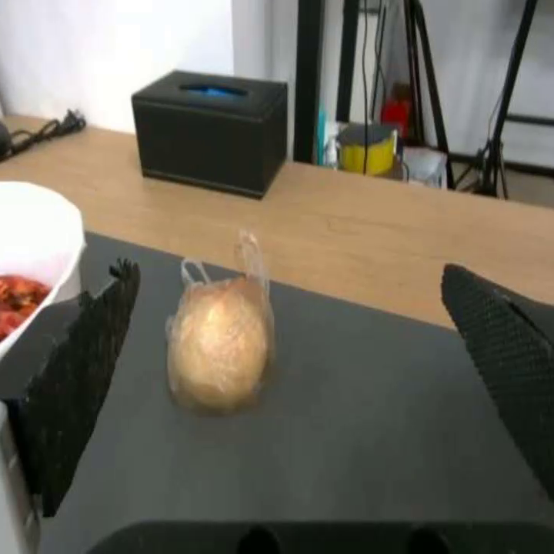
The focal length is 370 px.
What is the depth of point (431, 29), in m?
2.346
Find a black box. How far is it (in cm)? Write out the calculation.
Pixel: (213, 131)
Endpoints: (134, 125), (286, 142)
Apparent size = sqrt((286 - 134)**2 + (142 - 125)**2) = 153 px
True size ~ 22.3 cm
Depth = focal length * true size / apparent size = 370 * 22.3 / 153 = 53.9 cm
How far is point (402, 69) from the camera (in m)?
2.469
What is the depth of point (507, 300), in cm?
9.6
